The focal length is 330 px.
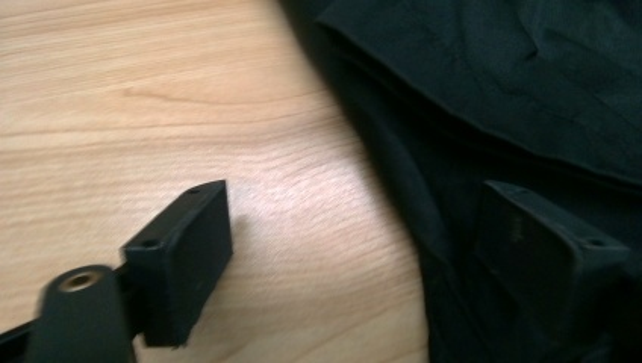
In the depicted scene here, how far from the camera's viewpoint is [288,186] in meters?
0.111

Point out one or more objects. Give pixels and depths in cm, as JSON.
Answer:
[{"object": "dark cloth", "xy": [491, 114], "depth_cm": 11.2}]

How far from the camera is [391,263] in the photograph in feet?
0.336

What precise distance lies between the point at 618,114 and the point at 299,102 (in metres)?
0.116

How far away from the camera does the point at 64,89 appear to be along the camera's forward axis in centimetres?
12.3

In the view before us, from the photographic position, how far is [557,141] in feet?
0.349

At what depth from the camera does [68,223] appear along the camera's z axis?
103 millimetres

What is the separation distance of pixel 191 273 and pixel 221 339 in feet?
0.116

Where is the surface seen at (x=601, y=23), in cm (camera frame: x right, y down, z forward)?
(12.2, -6.8, 14.1)

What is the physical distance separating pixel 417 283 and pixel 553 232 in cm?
4.1

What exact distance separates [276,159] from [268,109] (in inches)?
0.84

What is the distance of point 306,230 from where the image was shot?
0.346 feet

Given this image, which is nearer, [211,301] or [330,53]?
[211,301]

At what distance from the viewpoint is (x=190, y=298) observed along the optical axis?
0.221 ft

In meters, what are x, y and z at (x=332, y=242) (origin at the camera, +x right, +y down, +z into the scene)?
(0.004, 0.020, 0.104)

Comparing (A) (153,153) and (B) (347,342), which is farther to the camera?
(A) (153,153)

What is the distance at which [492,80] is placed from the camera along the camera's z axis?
125 mm

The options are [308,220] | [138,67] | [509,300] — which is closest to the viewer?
[509,300]
